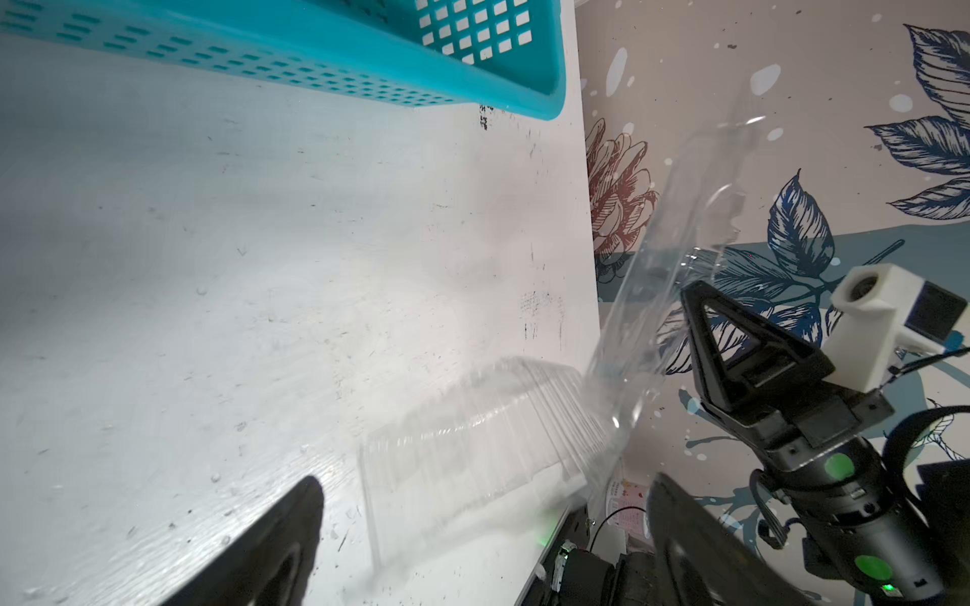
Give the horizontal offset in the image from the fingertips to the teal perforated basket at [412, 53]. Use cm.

left: 2.4 cm

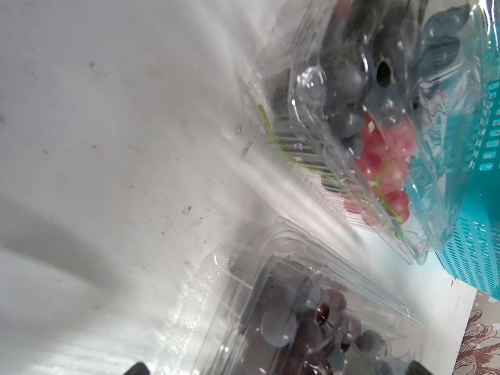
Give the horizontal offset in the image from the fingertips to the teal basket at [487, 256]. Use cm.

right: 23.2 cm

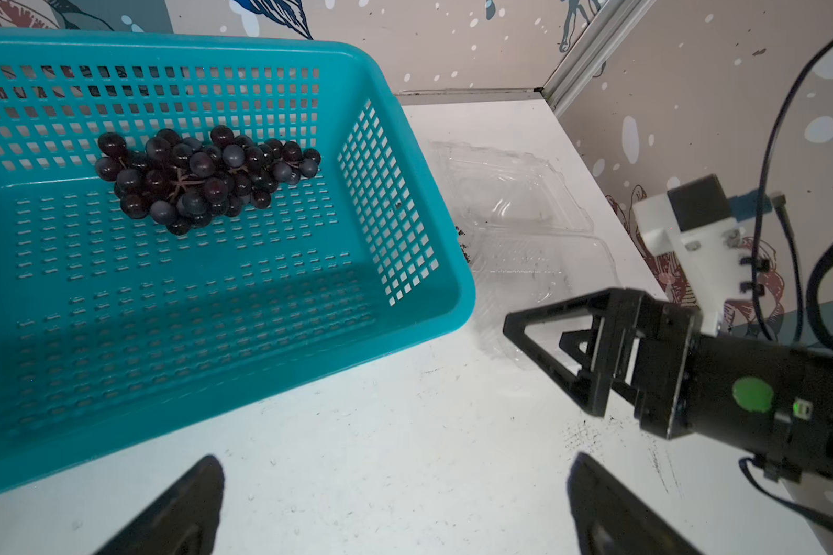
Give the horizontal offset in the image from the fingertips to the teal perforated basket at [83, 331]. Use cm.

left: 23.0 cm

